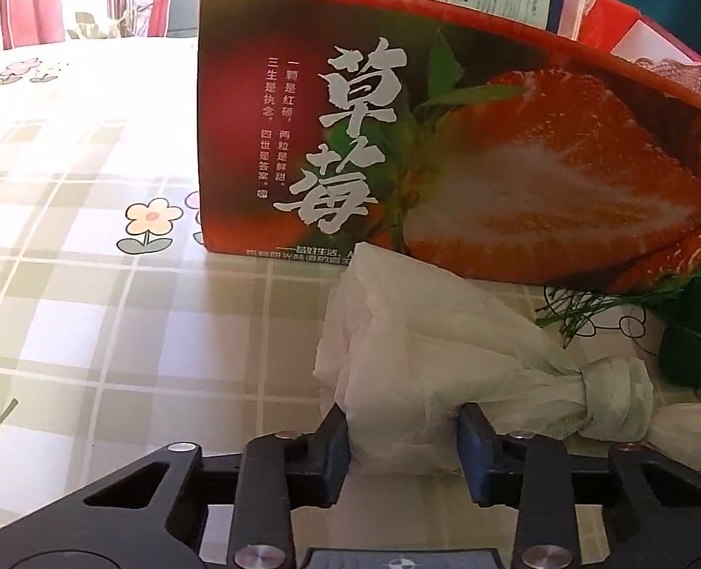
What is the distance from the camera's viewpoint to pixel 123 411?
16.6 cm

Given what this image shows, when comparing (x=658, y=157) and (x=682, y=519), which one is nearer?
(x=682, y=519)

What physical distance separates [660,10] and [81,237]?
1.791 ft

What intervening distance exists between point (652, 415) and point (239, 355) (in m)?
0.173

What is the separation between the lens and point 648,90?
15.4cm

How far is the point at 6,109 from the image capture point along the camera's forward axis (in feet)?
0.937

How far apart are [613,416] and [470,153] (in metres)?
0.114

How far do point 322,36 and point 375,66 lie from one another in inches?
0.83

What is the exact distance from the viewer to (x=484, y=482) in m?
0.094

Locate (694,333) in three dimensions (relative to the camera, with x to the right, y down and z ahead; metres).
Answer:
(0.166, 0.023, 0.193)

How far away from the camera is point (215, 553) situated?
138mm

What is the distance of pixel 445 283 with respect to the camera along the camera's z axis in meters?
0.165

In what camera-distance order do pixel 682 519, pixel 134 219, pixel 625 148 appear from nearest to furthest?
1. pixel 682 519
2. pixel 625 148
3. pixel 134 219

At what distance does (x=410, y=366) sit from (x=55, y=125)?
29.3cm

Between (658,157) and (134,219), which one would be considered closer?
(658,157)

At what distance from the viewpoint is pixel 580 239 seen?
0.709ft

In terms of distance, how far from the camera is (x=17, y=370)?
0.166 m

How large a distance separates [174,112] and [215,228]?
143mm

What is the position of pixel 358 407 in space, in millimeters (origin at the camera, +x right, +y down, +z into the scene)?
(2, 34, 134)

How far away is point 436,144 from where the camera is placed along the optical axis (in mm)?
179

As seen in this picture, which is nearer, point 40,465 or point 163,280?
point 40,465

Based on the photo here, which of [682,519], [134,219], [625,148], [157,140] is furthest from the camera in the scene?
[157,140]

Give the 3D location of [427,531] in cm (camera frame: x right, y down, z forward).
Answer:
(2.5, 8.7, 15.4)
